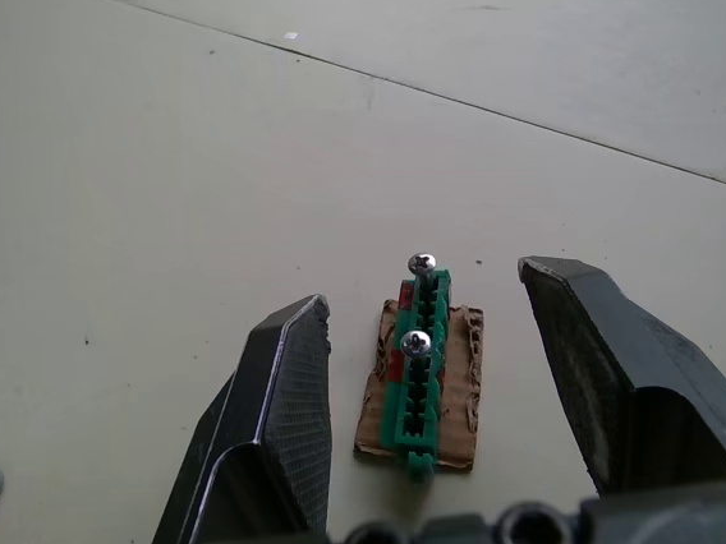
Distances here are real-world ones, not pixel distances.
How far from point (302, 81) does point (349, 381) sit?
0.113 m

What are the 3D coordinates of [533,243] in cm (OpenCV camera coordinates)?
(4.7, -0.8, 13.6)

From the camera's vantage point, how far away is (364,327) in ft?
0.416

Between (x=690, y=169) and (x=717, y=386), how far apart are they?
117mm

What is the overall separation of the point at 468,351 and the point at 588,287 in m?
0.044

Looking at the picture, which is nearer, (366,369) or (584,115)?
(366,369)

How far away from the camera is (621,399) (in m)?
0.062

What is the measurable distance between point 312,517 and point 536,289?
0.060 m

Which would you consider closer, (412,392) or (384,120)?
(412,392)

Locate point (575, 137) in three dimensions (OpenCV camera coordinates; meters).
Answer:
(0.069, -0.044, 0.161)

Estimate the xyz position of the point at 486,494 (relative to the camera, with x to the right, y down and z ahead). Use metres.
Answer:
(0.026, 0.046, 0.103)

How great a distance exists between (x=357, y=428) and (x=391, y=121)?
0.332 ft

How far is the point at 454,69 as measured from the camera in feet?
0.595

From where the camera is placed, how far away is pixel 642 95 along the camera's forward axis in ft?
0.562

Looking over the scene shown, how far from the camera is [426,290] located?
4.56 inches

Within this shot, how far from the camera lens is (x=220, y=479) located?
0.201ft

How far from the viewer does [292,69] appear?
0.184 m

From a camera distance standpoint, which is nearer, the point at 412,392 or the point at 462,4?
the point at 412,392

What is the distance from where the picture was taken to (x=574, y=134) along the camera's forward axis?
161 mm

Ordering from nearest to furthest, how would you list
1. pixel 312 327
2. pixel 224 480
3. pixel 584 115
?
pixel 224 480 < pixel 312 327 < pixel 584 115

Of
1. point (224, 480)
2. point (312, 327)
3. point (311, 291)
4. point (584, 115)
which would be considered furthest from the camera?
point (584, 115)

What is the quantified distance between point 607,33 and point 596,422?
0.176m

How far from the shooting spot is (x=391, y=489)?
0.106 m
